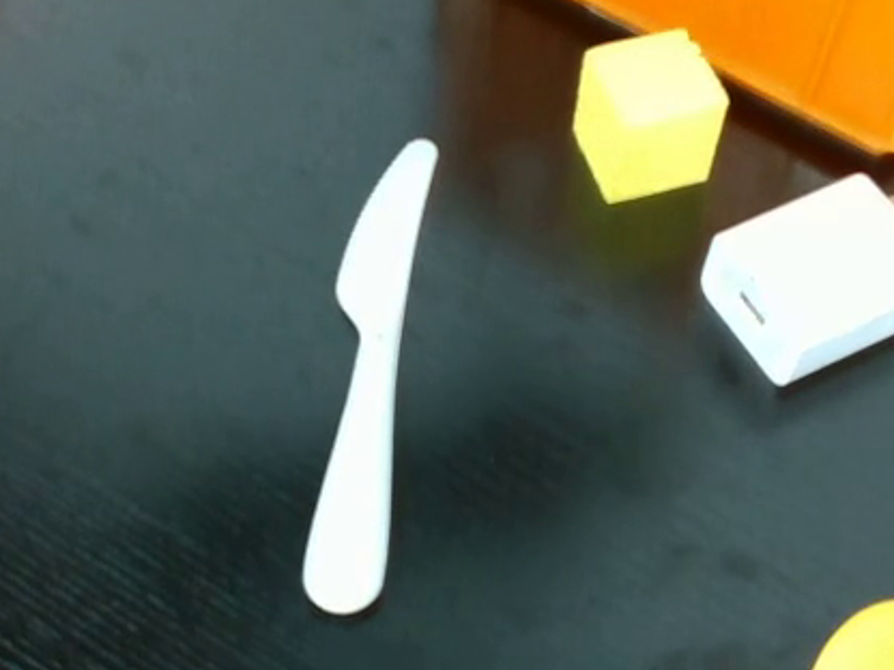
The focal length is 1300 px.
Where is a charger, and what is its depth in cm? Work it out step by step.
Location: (824, 278)
Opposite edges: (789, 203), (858, 351)
Size in the image = √((858 - 789)² + (351 - 203)²) = 163 px
Real size ≈ 5.0 cm
Depth = focal length × real size / size in the image = 1300 × 5.0 / 163 = 39.9 cm
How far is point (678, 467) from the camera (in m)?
0.394
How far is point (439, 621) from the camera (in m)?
0.368
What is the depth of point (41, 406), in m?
0.398
